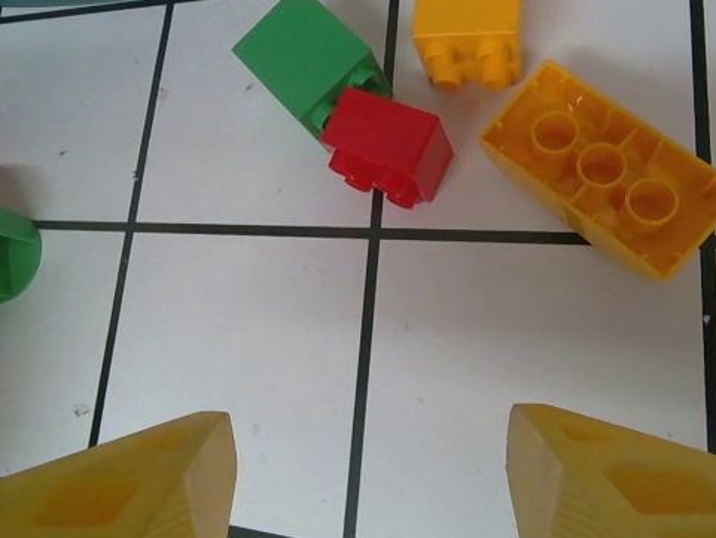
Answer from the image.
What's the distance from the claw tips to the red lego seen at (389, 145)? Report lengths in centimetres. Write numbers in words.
Ten centimetres
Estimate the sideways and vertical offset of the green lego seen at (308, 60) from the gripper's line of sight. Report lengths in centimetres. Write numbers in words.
Two centimetres to the left; four centimetres up
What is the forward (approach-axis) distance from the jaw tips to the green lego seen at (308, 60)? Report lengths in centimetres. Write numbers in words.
Twelve centimetres
